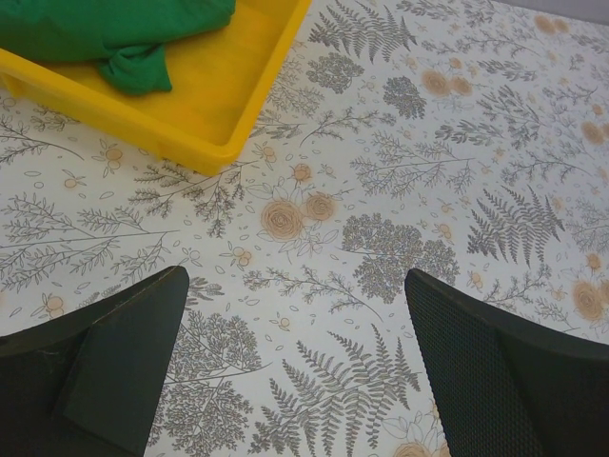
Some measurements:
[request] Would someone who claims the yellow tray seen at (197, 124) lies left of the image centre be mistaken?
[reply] no
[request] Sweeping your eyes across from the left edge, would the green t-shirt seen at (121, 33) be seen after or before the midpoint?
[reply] before
